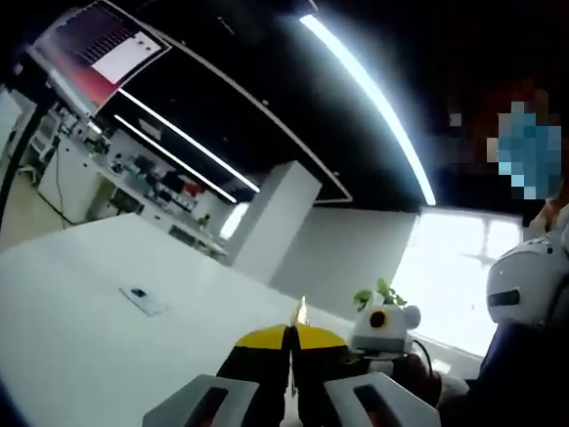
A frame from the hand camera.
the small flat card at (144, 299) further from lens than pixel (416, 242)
No
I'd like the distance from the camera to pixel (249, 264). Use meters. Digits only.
3.046
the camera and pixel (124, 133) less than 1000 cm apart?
Yes
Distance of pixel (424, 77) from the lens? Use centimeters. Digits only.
126.3
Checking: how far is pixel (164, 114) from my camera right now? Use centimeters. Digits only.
395.8
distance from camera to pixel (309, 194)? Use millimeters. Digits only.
3597
